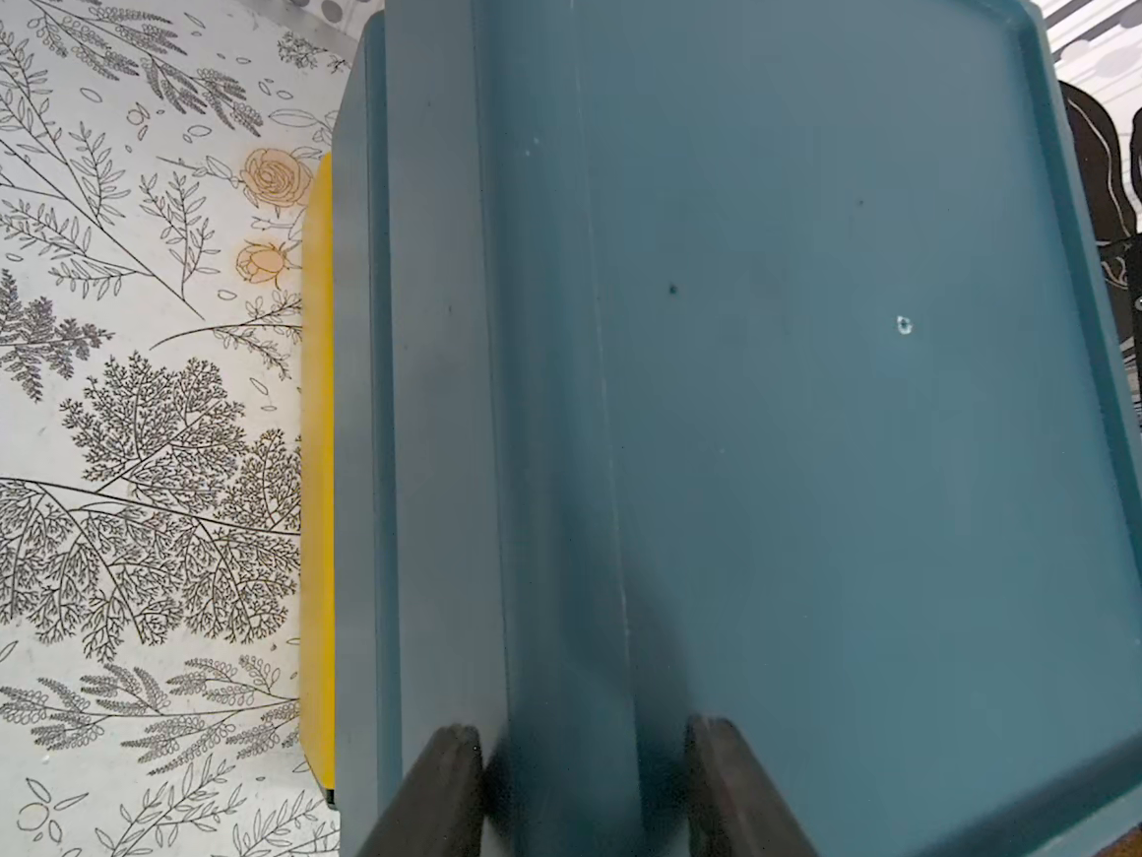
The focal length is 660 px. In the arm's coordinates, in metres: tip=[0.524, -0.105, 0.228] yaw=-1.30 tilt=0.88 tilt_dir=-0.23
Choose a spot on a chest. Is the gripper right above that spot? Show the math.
Chest: at (843, 342)
Spot straight below the gripper: (572, 747)
Gap right in the image: about 0.063 m
Gap up in the image: about 0.067 m
Image right, in the arm's axes = (cos(yaw), sin(yaw)) = (cos(-1.30), sin(-1.30)) = (0.267, -0.964)
Image up, in the arm's axes = (-sin(yaw), cos(yaw)) = (0.964, 0.267)
Move = gap right * image right + gap up * image up = 0.063 * (0.267, -0.964) + 0.067 * (0.964, 0.267) = (0.081, -0.043) m
New position = tip + move = (0.524, -0.105) + (0.081, -0.043) = (0.605, -0.148) m
Length of the move = sqrt(0.081^2 + (-0.043)^2) = 0.092 m
Lined up (within 0.02 m)? 0.092 >= 0.02, so no
